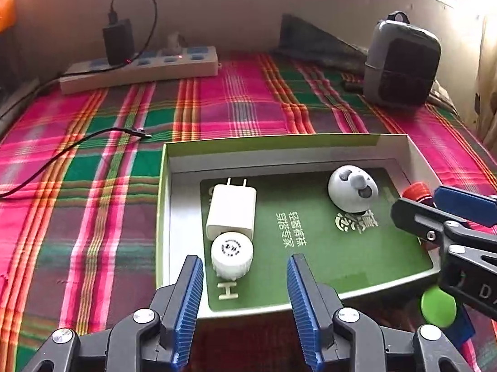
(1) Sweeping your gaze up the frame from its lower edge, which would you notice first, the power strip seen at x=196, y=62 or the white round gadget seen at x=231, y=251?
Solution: the white round gadget
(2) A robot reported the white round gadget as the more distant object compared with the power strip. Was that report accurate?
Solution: no
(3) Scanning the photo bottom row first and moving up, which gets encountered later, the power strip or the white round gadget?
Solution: the power strip
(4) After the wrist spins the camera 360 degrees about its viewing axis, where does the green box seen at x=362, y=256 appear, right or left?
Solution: right
